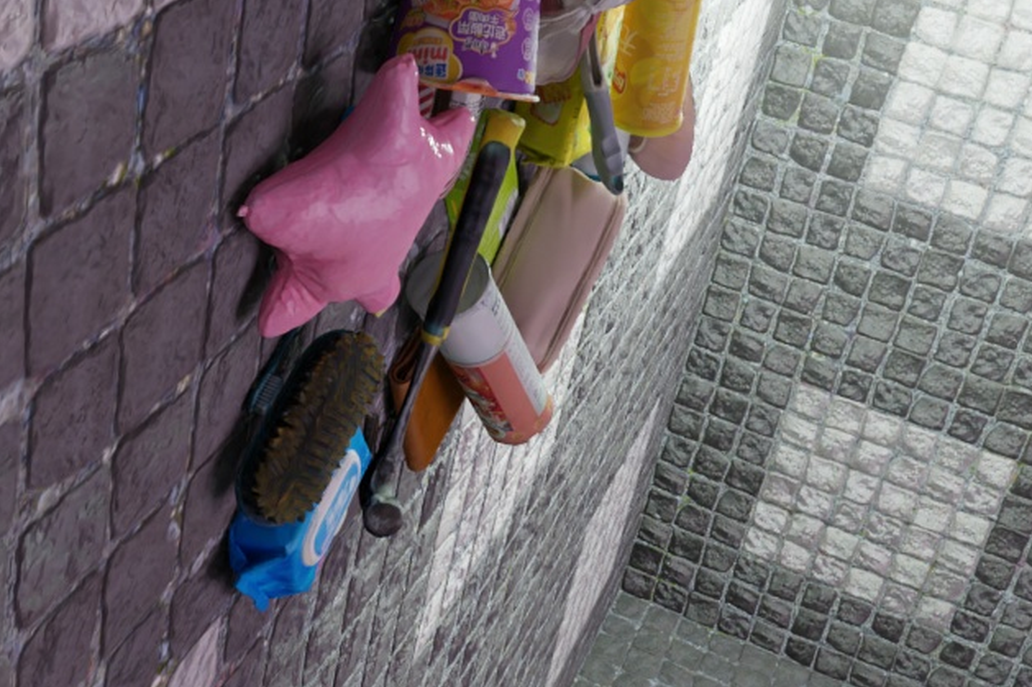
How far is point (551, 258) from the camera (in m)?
1.425
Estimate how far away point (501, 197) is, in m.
1.295
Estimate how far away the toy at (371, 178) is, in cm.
91.8
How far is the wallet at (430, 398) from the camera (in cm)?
133.0
